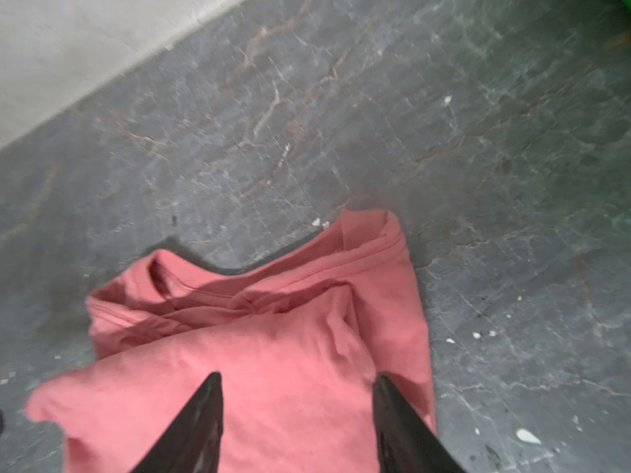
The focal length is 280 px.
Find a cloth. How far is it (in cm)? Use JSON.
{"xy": [300, 326], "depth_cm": 15.0}
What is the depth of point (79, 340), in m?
0.26
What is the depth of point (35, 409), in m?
0.20
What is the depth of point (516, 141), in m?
0.16
